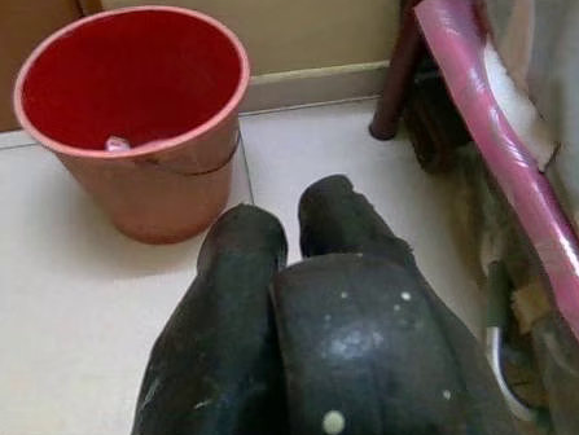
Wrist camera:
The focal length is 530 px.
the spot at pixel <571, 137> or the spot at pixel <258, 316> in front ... The spot at pixel <258, 316>
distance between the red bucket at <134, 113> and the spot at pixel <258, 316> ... 825 millimetres
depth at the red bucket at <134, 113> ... 831 millimetres
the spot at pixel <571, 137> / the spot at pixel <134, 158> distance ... 447 millimetres
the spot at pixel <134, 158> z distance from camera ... 603 millimetres
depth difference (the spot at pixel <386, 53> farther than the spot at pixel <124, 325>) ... 147 millimetres
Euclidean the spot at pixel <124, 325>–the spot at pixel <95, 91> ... 349 millimetres
